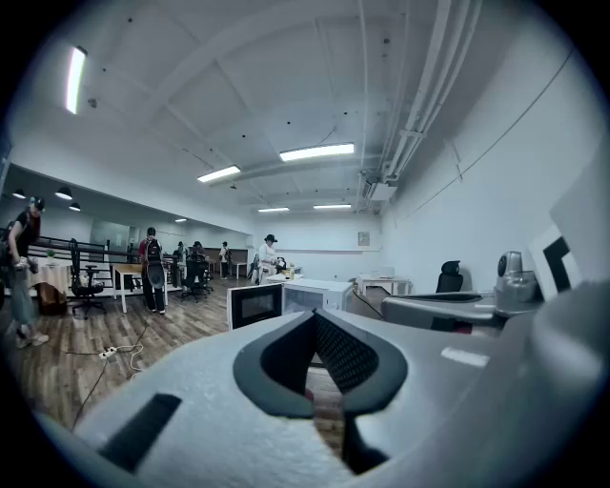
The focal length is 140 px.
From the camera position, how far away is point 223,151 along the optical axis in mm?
3039

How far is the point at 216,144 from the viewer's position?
109.23 inches

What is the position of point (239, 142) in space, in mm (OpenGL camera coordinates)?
(-1624, 2324, -2829)

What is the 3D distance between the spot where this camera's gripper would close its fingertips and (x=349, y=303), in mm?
903

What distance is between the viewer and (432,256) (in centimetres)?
210.3

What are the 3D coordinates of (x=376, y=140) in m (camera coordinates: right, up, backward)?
(1.474, 2.160, -2.565)

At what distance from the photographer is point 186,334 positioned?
1.559 metres

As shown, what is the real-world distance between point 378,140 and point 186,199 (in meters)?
5.437

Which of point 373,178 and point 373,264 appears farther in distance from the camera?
point 373,264

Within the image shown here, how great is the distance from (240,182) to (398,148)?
4493 millimetres

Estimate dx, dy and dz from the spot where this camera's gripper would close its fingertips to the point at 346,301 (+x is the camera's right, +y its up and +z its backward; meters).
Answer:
(0.228, -0.326, -0.729)

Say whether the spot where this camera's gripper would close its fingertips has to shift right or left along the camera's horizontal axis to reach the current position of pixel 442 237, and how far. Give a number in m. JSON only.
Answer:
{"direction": "right", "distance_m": 2.156}

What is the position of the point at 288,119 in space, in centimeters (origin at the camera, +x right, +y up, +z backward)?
(-39.1, 235.7, -230.1)

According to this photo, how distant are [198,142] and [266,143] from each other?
5.629 ft

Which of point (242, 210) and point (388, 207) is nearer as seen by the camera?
point (388, 207)

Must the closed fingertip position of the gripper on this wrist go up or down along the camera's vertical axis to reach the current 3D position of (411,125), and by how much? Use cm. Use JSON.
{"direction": "up", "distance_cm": 162.1}

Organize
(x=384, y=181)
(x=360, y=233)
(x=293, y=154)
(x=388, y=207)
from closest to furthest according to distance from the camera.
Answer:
1. (x=293, y=154)
2. (x=384, y=181)
3. (x=388, y=207)
4. (x=360, y=233)

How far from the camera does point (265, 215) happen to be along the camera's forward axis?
6697 mm

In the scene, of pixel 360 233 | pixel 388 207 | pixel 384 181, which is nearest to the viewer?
pixel 384 181

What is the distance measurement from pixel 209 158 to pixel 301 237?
4.494 metres

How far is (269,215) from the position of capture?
21.848 feet

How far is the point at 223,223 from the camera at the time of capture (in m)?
5.169

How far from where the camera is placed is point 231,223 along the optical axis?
5515mm

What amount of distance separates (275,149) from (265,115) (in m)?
0.948

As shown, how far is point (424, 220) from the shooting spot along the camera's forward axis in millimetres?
2384

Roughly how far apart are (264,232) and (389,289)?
5.687 meters

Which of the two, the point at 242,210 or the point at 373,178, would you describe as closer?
the point at 373,178
